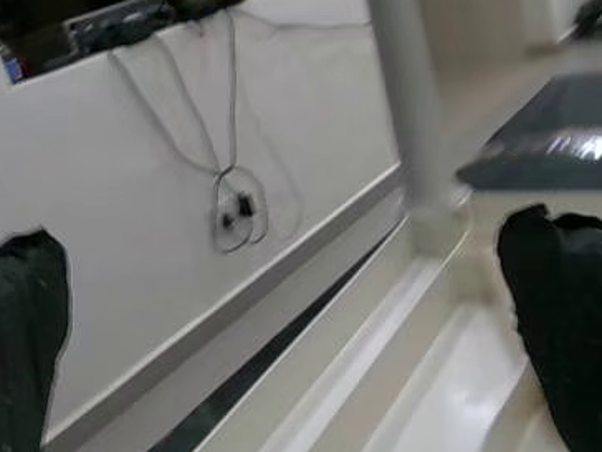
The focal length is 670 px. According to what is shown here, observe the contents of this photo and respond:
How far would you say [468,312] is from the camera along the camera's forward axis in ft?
1.139

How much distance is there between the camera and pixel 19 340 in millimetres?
75

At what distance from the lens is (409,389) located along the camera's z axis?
0.303 meters

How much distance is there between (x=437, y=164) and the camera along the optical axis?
415 mm

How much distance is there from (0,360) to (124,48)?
1.361 meters

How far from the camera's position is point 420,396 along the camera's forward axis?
11.78 inches

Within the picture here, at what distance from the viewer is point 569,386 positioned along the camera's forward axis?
0.088 metres

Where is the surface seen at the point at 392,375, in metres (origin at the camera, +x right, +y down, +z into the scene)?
(0.040, 0.066, 0.307)

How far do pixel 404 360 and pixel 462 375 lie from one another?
0.026 metres

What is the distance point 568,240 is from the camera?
8.8 cm

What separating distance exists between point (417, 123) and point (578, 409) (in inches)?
13.04

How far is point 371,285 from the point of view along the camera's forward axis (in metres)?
0.376

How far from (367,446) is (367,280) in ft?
0.387

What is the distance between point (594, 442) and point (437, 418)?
0.209 m

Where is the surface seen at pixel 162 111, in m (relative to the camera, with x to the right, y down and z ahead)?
(-0.300, -0.248, 1.411)

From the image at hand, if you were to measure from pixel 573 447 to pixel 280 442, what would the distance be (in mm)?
205

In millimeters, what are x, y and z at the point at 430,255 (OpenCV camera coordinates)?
(76, 17, 408)

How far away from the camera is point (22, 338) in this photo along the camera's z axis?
0.076 m
